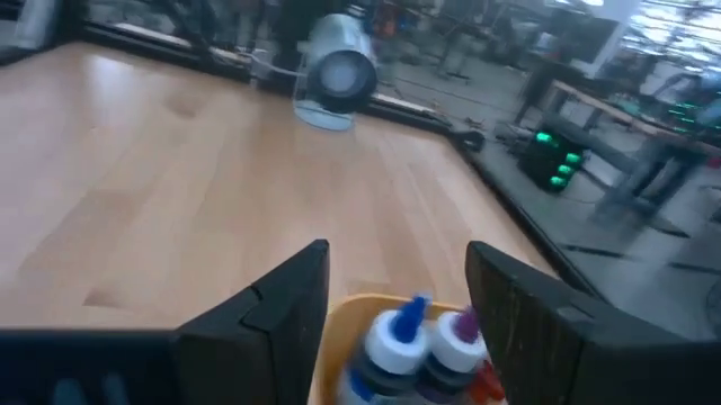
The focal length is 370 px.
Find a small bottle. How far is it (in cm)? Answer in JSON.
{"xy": [389, 356], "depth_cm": 17.0}
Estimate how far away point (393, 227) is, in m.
0.441
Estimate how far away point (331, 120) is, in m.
0.640
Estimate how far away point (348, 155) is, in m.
0.577
